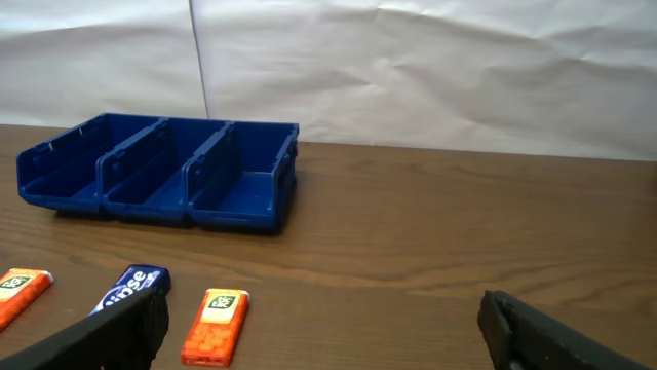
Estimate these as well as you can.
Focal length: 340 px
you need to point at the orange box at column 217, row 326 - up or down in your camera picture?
down
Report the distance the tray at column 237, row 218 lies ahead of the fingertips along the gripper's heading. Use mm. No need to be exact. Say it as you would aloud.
two hundred thirty-six millimetres
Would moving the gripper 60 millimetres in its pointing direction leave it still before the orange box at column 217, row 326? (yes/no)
yes
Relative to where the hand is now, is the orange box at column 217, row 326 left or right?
left
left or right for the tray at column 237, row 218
left
